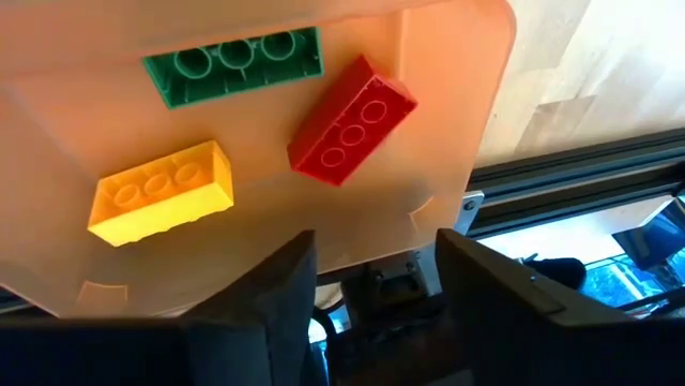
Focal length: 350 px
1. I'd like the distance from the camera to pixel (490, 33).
Around 11.3 cm.
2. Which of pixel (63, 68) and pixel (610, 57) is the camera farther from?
Pixel (610, 57).
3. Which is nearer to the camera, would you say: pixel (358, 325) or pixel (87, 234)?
Pixel (87, 234).
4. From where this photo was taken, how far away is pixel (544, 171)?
Around 26.6 cm.
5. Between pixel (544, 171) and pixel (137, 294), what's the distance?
Around 28.3 cm.
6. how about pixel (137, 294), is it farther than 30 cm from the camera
No.
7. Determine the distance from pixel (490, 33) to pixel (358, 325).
Around 16.7 cm.
